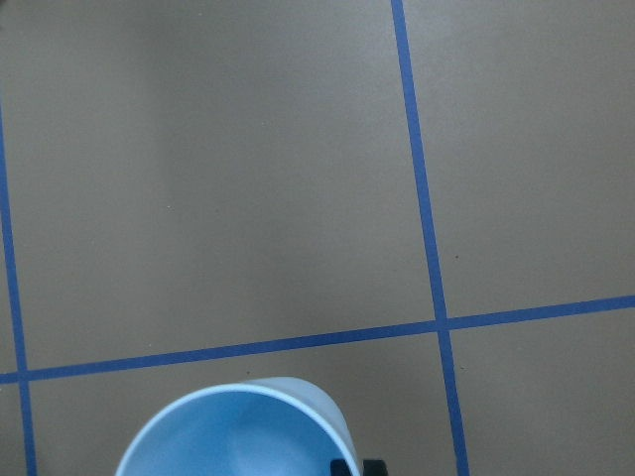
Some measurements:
Looking through the camera, the point at [67, 120] is about 444 millimetres away.
As far as I can tell, the point at [568, 434] is 385 millimetres from the camera.
The point at [584, 418] has a depth from the camera of 384 millimetres.
The point at [422, 274] has a depth from the camera of 403 millimetres.
The point at [555, 268] appears at a camera distance of 393 millimetres.
The Euclidean distance from the point at [568, 434] to the point at [555, 268] measures 141 millimetres.
The estimated depth of the point at [472, 259] from the camera is 400 millimetres.
